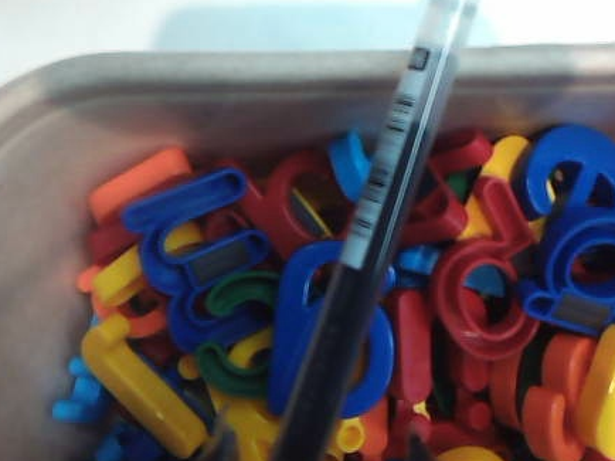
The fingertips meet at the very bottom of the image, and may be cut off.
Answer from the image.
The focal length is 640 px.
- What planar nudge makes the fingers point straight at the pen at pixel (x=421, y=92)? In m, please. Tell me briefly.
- Roughly 0.015 m to the right and 0.045 m up.
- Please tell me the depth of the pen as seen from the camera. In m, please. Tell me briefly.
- Roughly 0.096 m from the viewpoint.
